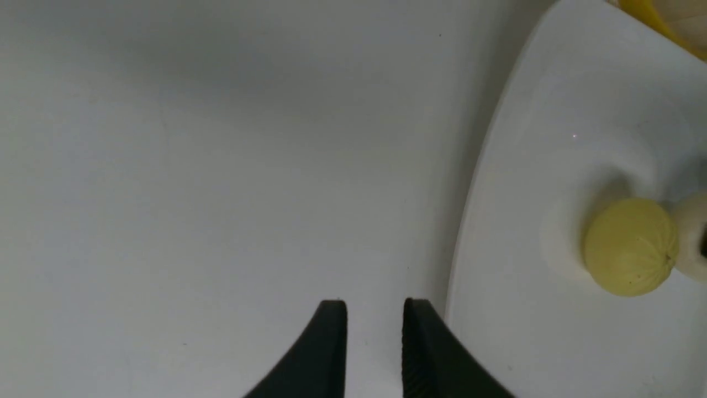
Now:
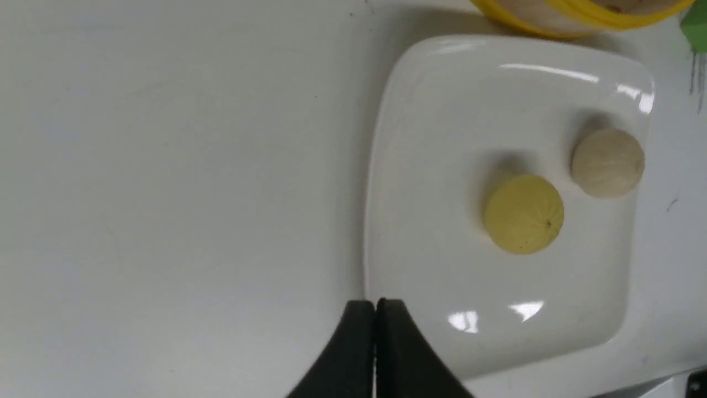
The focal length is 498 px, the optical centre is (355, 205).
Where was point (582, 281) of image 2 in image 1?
[658, 357]
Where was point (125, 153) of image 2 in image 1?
[223, 29]
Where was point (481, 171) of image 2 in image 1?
[588, 191]
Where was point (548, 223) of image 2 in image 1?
[666, 257]
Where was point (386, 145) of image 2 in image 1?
[504, 125]
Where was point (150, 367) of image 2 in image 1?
[169, 329]
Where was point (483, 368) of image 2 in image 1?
out of view
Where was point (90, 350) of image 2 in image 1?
[98, 280]
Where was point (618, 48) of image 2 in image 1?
out of view
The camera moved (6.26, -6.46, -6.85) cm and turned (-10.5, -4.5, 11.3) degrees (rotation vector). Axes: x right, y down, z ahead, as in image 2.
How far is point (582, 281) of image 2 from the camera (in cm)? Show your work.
In image 1: (658, 357)
Lens distortion: small
Corrected for the turn = (658, 357) rotated by (10.5, 4.5, -11.3) degrees = (721, 201)
Parallax in x = 721 - 582 = 139 px
Pixels from centre = 721 - 355 = 366 px
Depth = (focal length * move right - pixels from centre * move ahead) / parallax = (498 * 6.26 - 366 * (-6.85)) / 139 = (3117.48 - (-2507.1)) / 139 = 5624.58 / 139 = 40.5 cm
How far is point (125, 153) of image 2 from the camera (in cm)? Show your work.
In image 1: (223, 29)
Lens distortion: small
Corrected for the turn = (223, 29) rotated by (10.5, 4.5, -11.3) degrees = (212, -48)
Parallax in y = -48 - 153 = -201 px
Pixels from centre = -48 - 205 = -253 px
Depth = (focal length * move down - pixels from centre * move ahead) / parallax = (498 * (-6.46) - (-253) * (-6.85)) / (-201) = (-3217.08 - 1733.05) / (-201) = -4950.13 / (-201) = 24.6 cm
